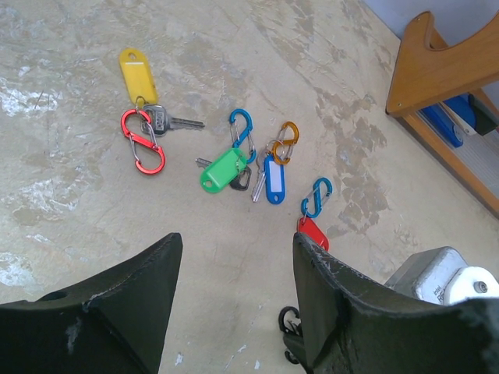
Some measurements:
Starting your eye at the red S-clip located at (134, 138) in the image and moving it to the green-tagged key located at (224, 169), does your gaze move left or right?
right

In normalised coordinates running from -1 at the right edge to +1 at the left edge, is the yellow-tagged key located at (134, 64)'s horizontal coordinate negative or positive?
positive

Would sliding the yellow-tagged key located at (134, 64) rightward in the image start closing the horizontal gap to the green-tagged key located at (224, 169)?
yes

